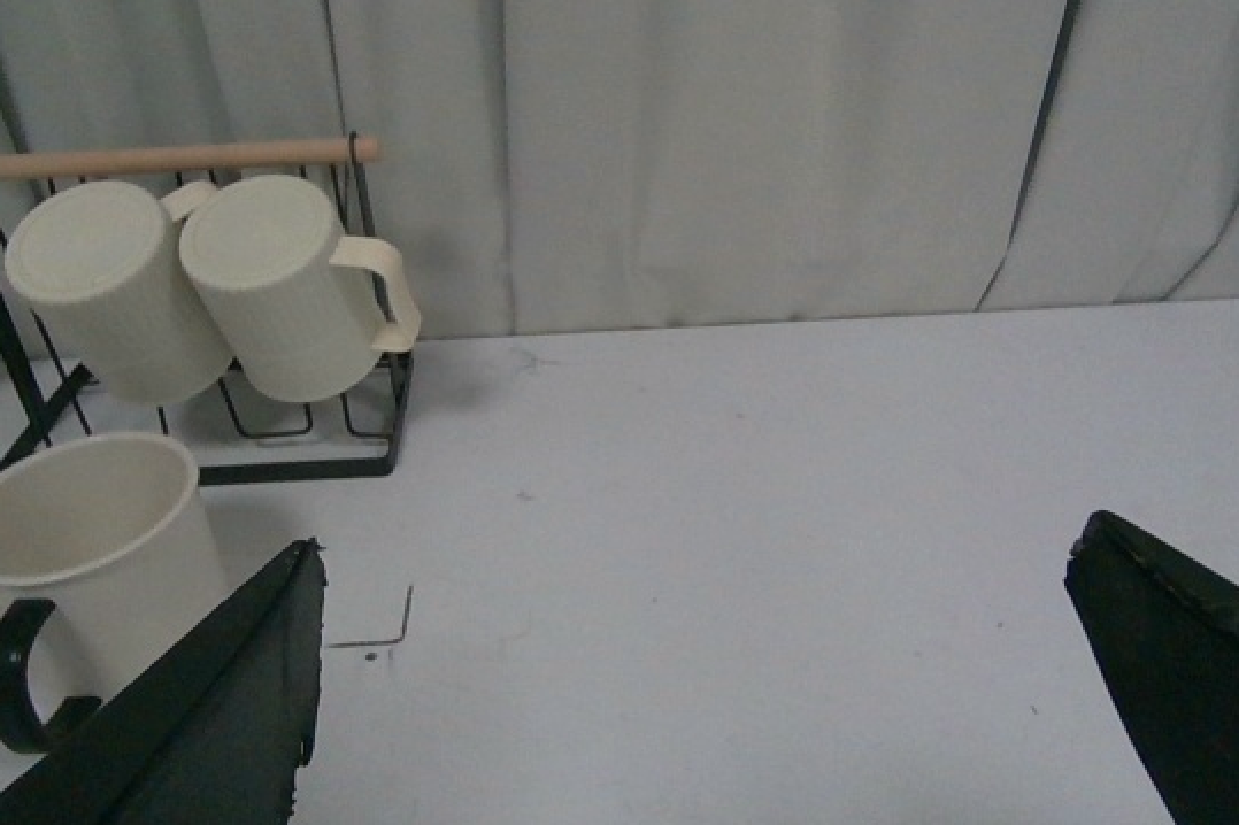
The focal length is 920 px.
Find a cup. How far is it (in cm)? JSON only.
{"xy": [272, 260], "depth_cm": 42.1}
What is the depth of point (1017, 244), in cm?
62.1
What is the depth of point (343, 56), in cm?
50.9
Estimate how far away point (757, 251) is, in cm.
61.9
